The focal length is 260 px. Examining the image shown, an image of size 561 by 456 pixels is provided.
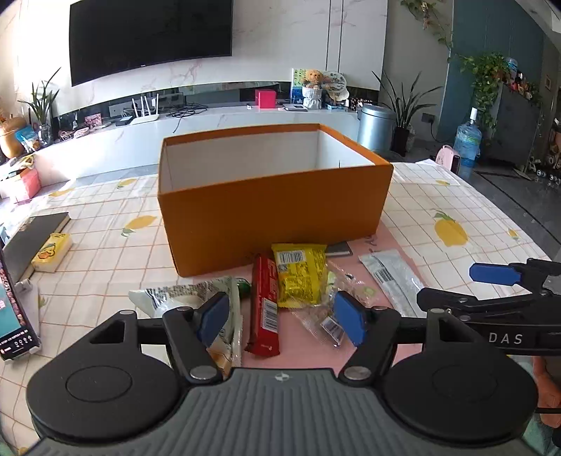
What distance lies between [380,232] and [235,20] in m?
1.733

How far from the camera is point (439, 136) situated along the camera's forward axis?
2.128m

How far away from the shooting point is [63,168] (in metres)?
1.356

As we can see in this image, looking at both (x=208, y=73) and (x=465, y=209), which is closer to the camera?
(x=465, y=209)

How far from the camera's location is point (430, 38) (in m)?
1.485

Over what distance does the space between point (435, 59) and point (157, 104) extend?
2324 millimetres

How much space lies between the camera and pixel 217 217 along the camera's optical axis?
0.264 m

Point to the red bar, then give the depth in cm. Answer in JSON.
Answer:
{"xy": [265, 305], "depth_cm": 24.6}

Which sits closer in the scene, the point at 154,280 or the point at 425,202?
the point at 154,280

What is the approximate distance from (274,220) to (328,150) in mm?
235

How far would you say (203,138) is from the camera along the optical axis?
399 mm

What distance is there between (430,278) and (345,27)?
6.357 ft

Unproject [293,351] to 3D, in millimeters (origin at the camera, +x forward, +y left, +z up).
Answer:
(231, -10, -110)

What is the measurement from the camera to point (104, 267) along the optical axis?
0.297 metres

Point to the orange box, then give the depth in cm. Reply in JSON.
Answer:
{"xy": [274, 200], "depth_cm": 27.7}

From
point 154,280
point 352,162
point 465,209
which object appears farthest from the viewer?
point 465,209

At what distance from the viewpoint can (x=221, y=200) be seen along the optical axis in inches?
9.99

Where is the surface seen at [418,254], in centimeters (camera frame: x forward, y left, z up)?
(34.9, -20.1, -2.8)

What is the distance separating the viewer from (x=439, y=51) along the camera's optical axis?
1.569 m
